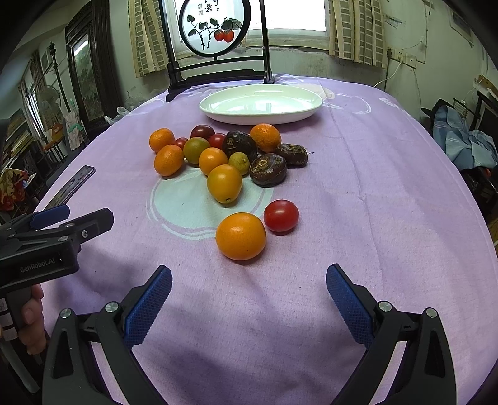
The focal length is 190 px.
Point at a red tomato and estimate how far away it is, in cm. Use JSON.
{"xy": [281, 216], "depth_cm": 15.9}
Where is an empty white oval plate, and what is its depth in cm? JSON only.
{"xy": [261, 104], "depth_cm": 38.3}
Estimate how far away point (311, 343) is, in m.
0.106
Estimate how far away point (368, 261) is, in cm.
14.0
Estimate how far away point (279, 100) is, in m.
0.394
